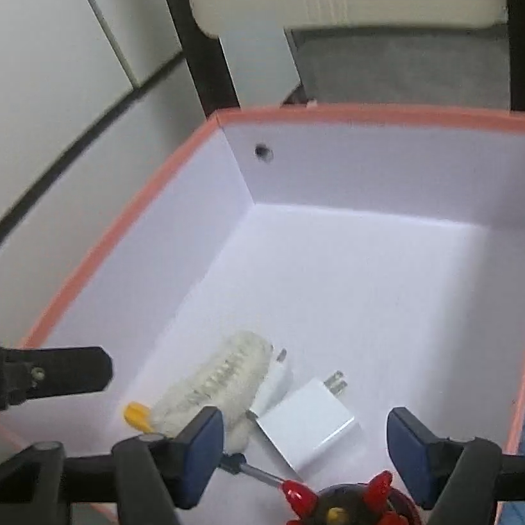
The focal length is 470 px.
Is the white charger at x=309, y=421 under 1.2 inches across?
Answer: no
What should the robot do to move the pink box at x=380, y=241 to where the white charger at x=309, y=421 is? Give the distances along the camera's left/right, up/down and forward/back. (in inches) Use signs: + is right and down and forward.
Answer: (-2.6, 5.4, -4.7)
